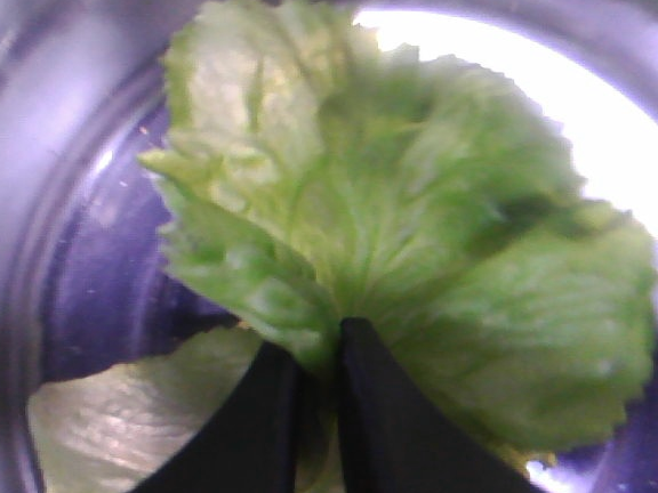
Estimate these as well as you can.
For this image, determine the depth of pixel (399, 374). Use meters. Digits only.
0.09

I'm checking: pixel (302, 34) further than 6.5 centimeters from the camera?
yes

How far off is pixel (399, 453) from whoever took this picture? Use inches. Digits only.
3

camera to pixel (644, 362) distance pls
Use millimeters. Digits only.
118

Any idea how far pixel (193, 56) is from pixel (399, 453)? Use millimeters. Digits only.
85

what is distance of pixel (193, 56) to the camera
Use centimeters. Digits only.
11

